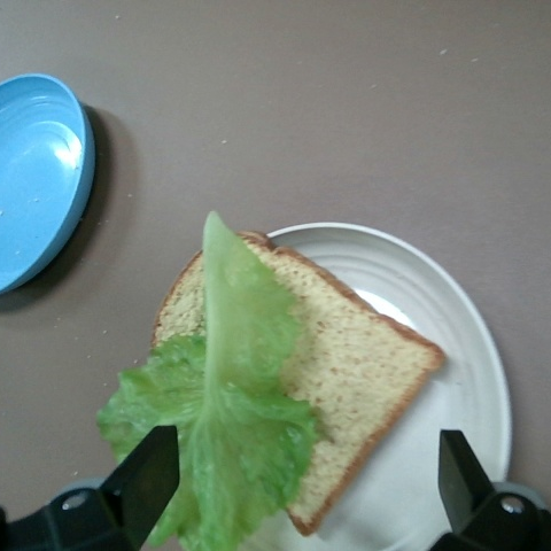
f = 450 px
Is the gap between the fingertips and the toast slice smaller than 1 in?
No
Would a 4 in advance of the TCP along its approach vector fall short of the lettuce leaf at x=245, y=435?
No
Verify: TCP axis passes within 1 in of the lettuce leaf.
No
